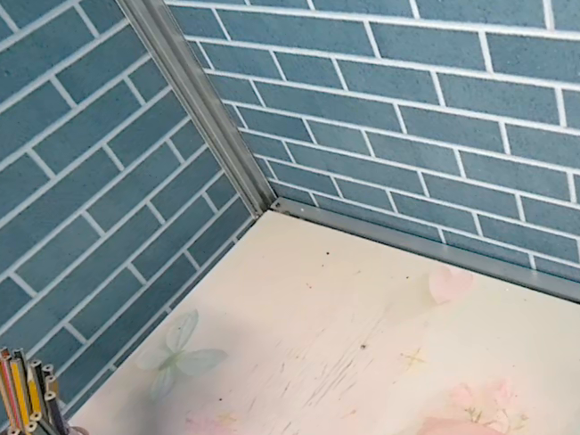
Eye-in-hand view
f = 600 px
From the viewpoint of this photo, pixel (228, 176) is 91 cm away.
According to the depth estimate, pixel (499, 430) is 49 cm from the camera.
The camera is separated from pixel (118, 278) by 83 cm.
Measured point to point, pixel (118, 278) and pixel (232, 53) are 29 cm apart.
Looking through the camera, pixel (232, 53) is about 75 cm away.
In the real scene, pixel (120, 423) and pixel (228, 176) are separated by 34 cm, point to point.
